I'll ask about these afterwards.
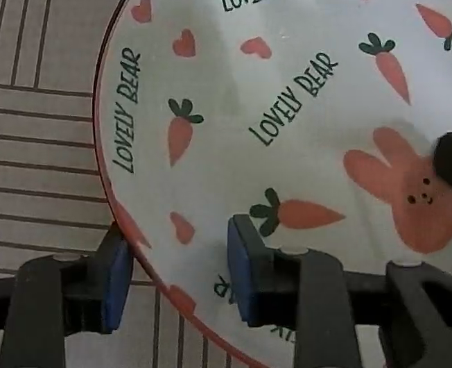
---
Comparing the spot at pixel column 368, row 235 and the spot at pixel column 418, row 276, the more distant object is the spot at pixel column 368, row 235.
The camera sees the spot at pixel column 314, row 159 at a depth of 20.0 cm.
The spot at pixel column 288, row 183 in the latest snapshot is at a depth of 19.3 cm.
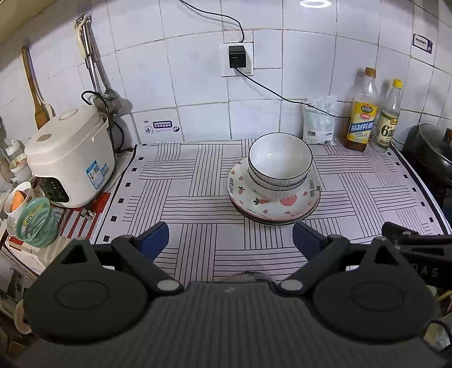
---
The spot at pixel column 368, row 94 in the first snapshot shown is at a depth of 21.3 cm.
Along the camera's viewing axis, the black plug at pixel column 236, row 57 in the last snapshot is 41.5 cm out.
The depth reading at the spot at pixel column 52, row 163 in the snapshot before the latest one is 20.1 cm.
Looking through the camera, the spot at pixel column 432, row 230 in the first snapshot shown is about 19.5 cm away.
